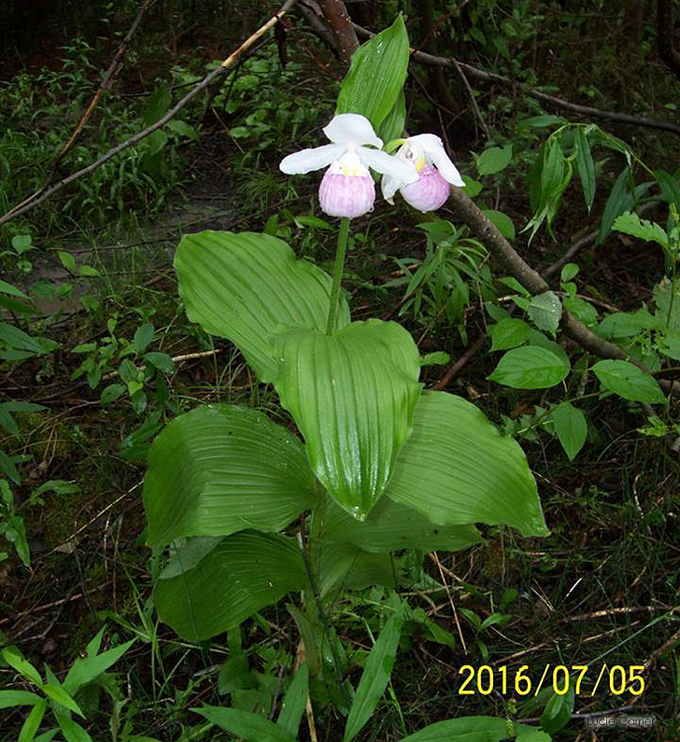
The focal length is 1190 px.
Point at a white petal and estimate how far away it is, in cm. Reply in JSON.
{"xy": [311, 159], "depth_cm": 77.1}
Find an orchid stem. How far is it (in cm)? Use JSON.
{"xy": [337, 273], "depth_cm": 79.5}
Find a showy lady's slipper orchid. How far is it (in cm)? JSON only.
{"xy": [348, 166], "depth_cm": 75.3}
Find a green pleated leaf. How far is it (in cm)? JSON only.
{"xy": [351, 403], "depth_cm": 74.0}
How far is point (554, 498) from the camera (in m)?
0.975
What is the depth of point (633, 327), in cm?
97.6
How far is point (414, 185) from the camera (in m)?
0.777
